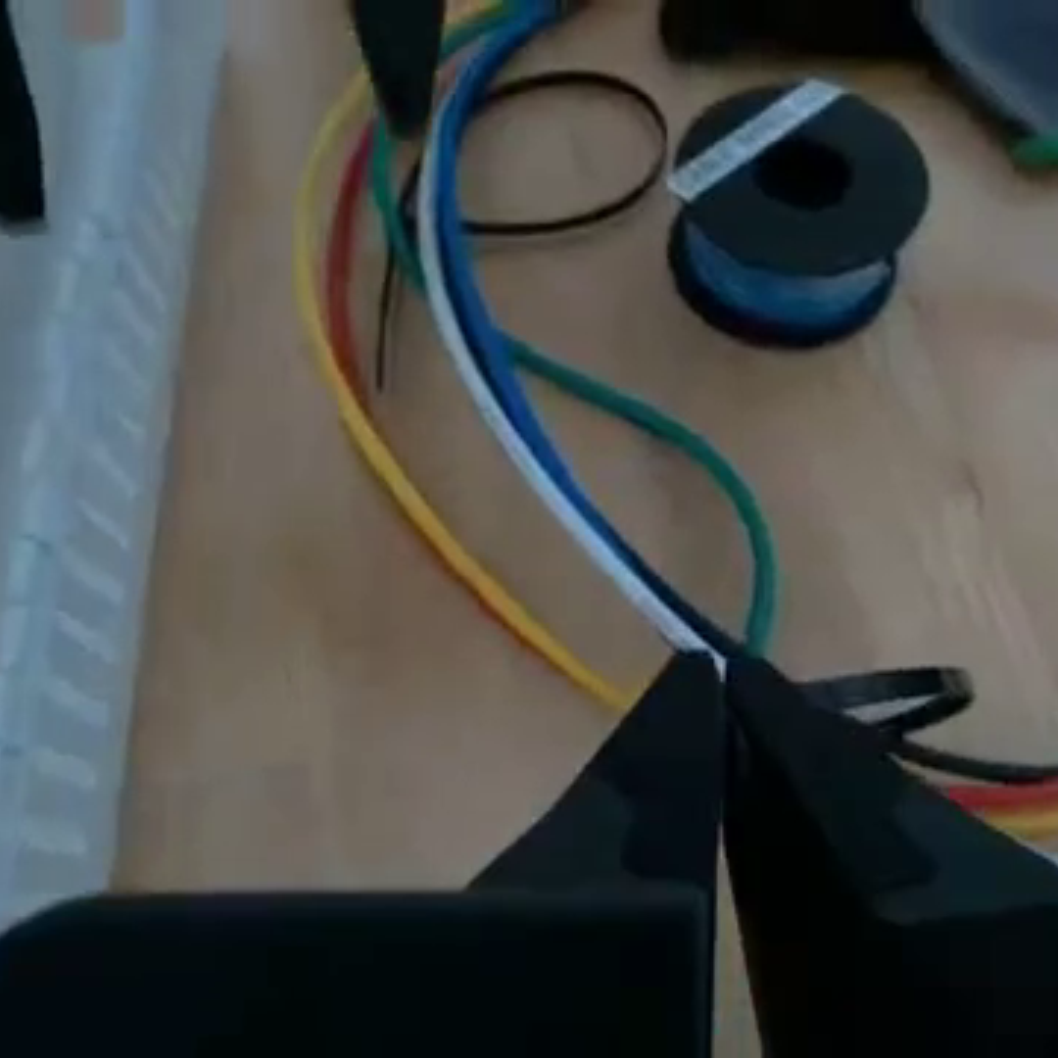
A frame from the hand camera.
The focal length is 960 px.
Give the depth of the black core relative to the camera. 255 mm.
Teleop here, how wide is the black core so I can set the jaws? About 64 mm.
